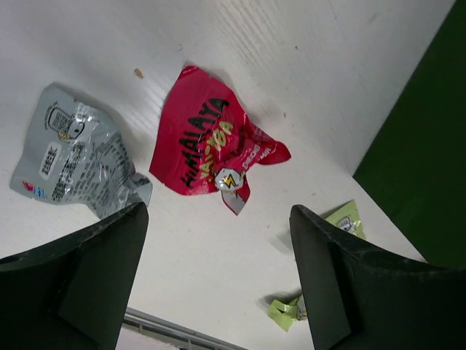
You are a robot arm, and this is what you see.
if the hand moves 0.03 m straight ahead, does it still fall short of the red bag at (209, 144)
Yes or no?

Yes

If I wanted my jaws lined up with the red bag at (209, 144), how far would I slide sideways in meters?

0.007 m left

